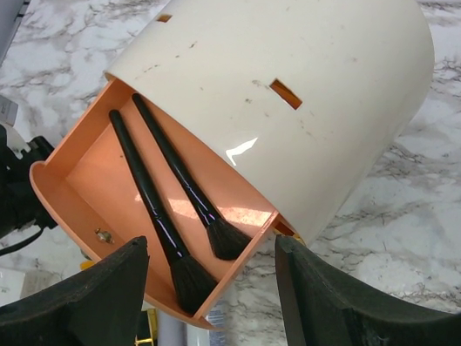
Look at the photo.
whats the distance to the cream cylindrical case at column 297, row 82 from the gripper fingers
Give it in cm. Digits only.
=> 12.2
Measured only along the gripper's pointing direction, how far away from the fingertips is the black fan brush at column 194, row 284 in cm? Digits only.
=> 3.1
does the tool need to go right to center on the black fan brush at column 194, row 284
(yes/no)
=> no
